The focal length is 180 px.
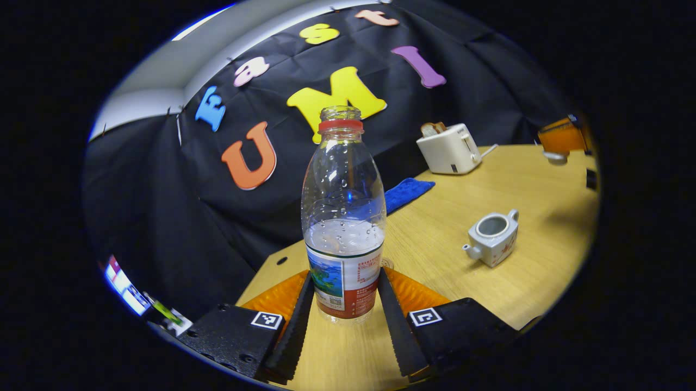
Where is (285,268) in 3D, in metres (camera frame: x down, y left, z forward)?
(0.251, 0.198, 0.495)

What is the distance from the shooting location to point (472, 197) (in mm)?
312

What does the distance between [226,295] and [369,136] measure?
1.080 meters

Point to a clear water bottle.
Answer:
(343, 217)

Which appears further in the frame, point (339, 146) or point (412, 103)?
point (412, 103)

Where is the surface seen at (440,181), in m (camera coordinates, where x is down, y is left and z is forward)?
(-0.068, -0.303, 0.506)

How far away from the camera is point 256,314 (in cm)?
6.1

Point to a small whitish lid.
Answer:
(555, 157)

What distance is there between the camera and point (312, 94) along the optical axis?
620mm

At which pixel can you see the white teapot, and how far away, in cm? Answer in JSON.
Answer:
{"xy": [492, 239], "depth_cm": 13.8}

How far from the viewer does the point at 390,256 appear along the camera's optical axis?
0.298 metres

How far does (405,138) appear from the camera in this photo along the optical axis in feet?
2.204

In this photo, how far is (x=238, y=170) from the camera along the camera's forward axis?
0.679 metres

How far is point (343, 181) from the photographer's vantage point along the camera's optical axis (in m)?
0.099

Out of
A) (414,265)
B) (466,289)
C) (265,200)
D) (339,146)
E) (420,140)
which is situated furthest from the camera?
(265,200)

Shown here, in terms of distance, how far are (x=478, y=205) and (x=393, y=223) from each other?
21.3 centimetres

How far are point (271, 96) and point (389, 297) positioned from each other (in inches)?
34.99

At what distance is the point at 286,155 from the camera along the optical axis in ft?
2.198

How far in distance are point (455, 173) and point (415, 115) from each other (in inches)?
15.06

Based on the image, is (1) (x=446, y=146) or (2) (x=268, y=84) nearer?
(1) (x=446, y=146)
